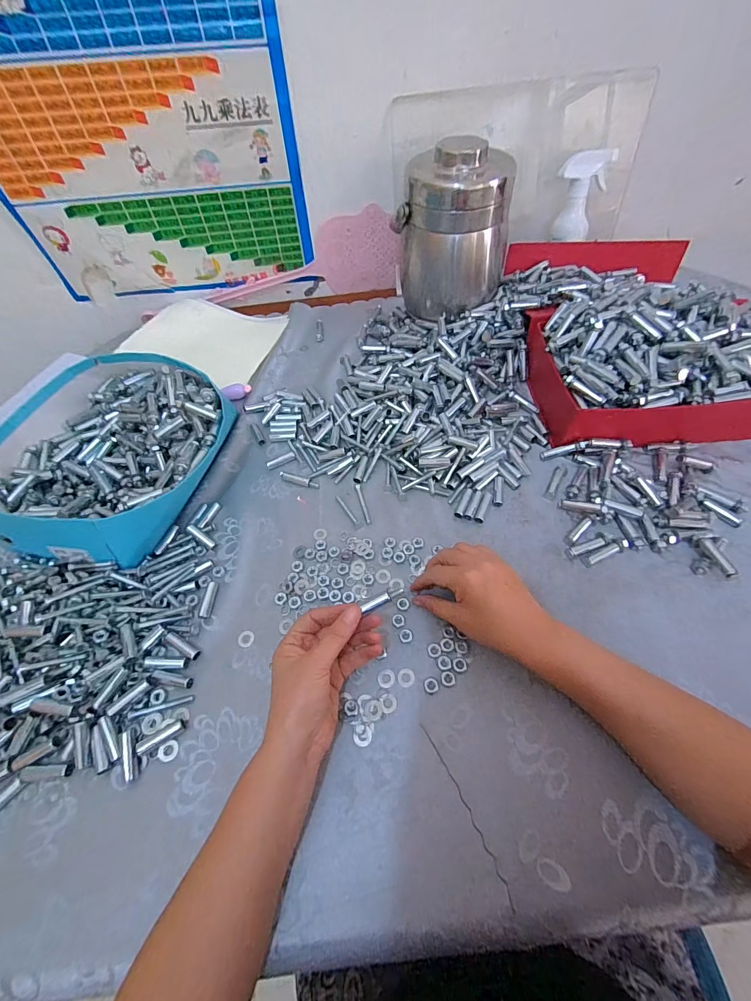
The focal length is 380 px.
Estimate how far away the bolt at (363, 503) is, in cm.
47.6
